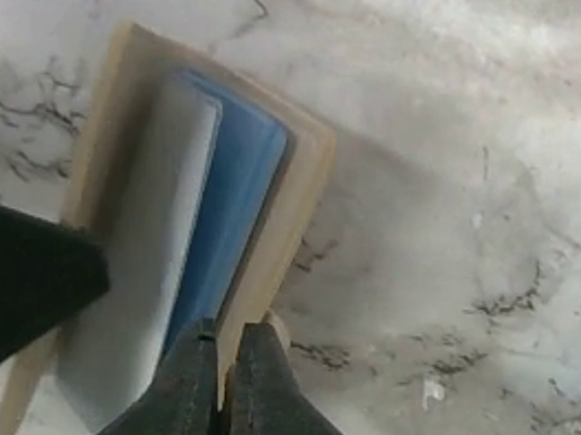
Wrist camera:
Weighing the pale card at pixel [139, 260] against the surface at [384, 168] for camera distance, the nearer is the pale card at pixel [139, 260].
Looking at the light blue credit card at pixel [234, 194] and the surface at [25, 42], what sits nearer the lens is the light blue credit card at pixel [234, 194].
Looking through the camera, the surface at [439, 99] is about 21.7 centimeters away.
